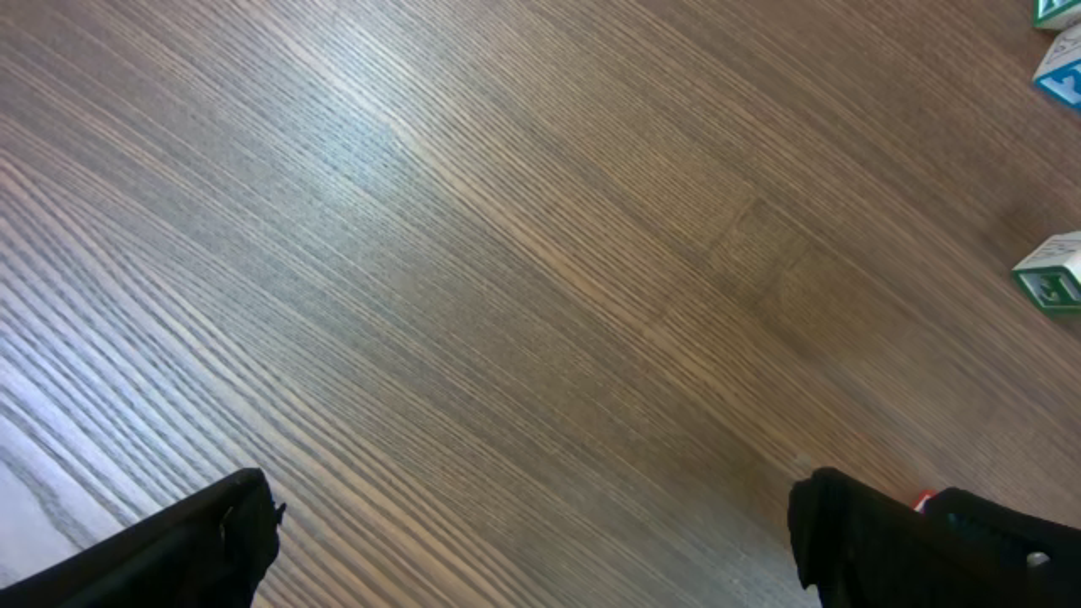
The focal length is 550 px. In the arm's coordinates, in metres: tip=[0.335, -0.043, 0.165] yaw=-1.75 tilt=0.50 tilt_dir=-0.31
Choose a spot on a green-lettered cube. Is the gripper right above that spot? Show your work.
Green-lettered cube: at (1049, 271)
Going straight down, the gripper lands at: (515, 386)
Error right in the image: about 0.265 m
Error up in the image: about 0.061 m
Image right, in the arm's axes = (cos(yaw), sin(yaw)) = (cos(-1.75), sin(-1.75)) = (-0.178, -0.984)
Image up, in the arm's axes = (-sin(yaw), cos(yaw)) = (0.984, -0.178)
Move = error right * image right + error up * image up = 0.265 * (-0.178, -0.984) + 0.061 * (0.984, -0.178) = (0.013, -0.272) m
Target = tip + move = (0.335, -0.043) + (0.013, -0.272) = (0.348, -0.315) m
Distance to move = sqrt(0.013^2 + (-0.272)^2) = 0.272 m
Lined up (within 0.02 m)? 0.272 >= 0.02, so no
